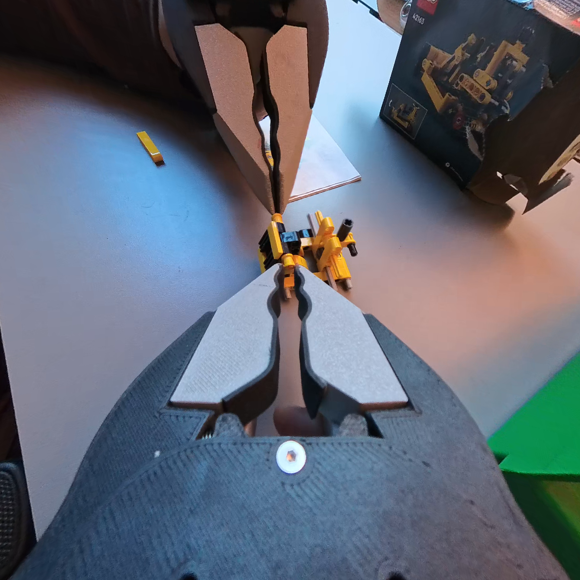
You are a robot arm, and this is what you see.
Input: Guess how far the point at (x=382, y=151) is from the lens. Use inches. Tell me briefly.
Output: The point at (x=382, y=151) sits about 10.6 inches away.
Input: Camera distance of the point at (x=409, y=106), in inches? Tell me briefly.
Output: Approximately 10.2 inches.
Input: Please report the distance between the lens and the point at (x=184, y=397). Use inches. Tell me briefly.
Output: About 2.6 inches from the camera.
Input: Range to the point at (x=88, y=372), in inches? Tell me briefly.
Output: Approximately 5.7 inches.
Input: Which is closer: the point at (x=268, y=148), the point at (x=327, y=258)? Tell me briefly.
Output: Pretty sure it's the point at (x=327, y=258).
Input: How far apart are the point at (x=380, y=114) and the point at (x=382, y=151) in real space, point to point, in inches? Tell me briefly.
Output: About 2.6 inches apart.
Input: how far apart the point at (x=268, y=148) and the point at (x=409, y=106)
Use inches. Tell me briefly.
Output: About 6.2 inches, straight-line.
